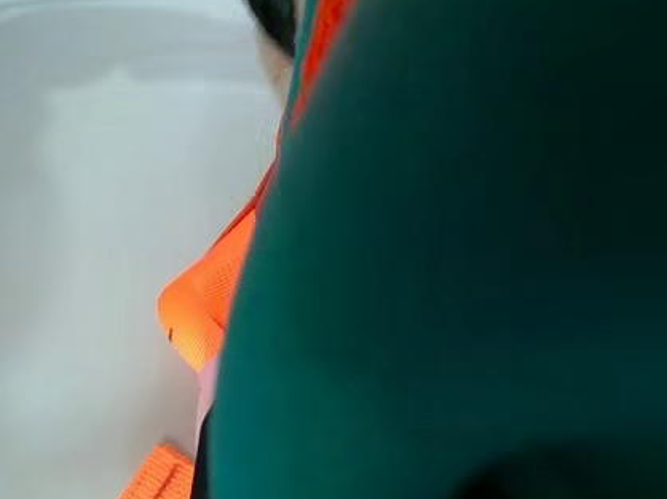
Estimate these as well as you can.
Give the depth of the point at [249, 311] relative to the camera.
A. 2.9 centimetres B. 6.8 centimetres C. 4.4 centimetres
B
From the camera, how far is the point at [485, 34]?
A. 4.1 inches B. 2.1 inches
B
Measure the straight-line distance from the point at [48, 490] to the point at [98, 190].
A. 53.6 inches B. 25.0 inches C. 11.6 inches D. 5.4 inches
D
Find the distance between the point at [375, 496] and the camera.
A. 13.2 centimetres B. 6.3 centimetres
B
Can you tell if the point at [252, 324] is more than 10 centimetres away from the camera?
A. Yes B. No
B
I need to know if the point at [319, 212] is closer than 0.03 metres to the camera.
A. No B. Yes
A
